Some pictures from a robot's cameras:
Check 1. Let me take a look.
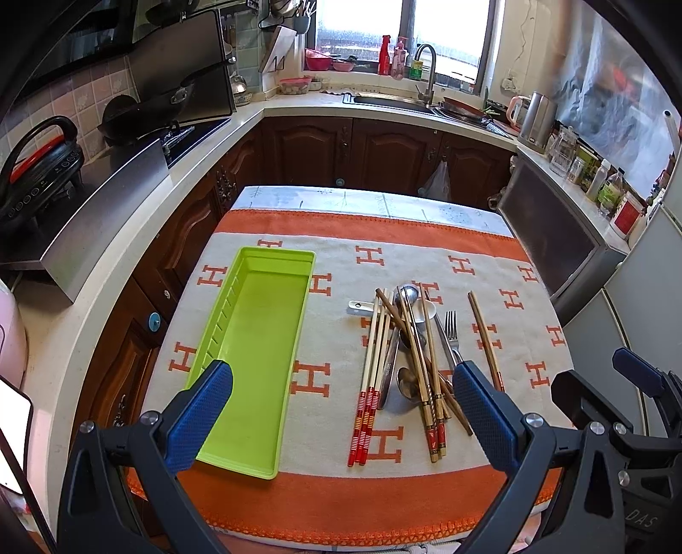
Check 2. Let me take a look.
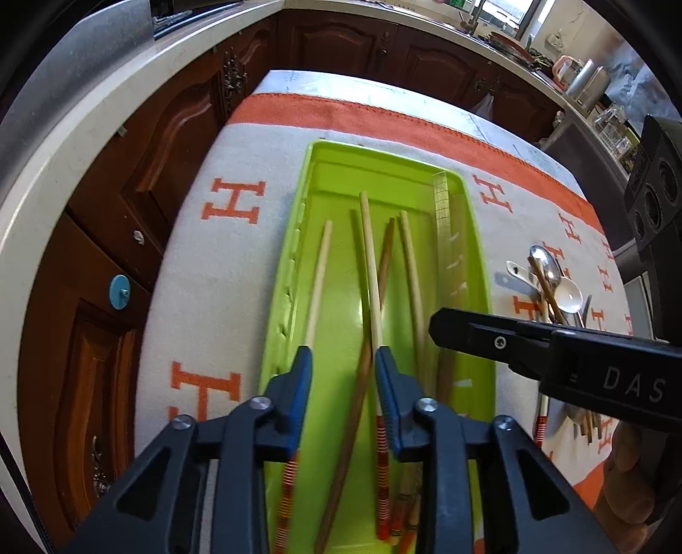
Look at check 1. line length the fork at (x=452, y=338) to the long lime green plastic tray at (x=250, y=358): 0.279 meters
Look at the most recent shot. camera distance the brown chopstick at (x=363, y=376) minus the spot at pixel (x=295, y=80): -0.136 meters
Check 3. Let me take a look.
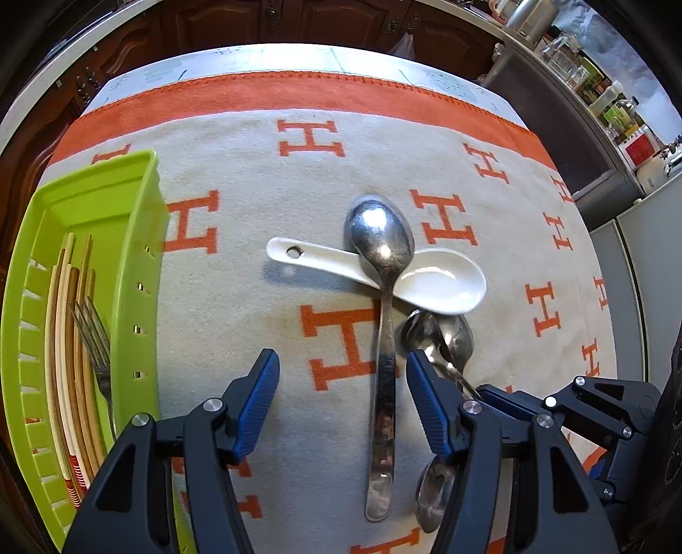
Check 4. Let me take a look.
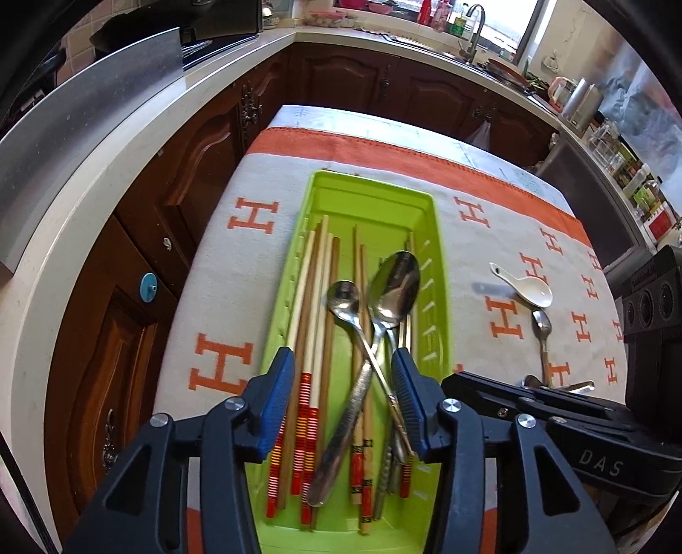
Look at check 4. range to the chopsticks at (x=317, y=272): 0.217 meters
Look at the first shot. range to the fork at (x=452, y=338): 0.349 meters
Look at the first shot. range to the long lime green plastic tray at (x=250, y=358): 0.314 meters
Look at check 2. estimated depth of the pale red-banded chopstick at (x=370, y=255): 0.177 meters
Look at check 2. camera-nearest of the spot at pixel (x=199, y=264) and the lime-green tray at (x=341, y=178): The spot at pixel (x=199, y=264)
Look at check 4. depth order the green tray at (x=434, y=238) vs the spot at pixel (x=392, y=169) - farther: The spot at pixel (x=392, y=169)
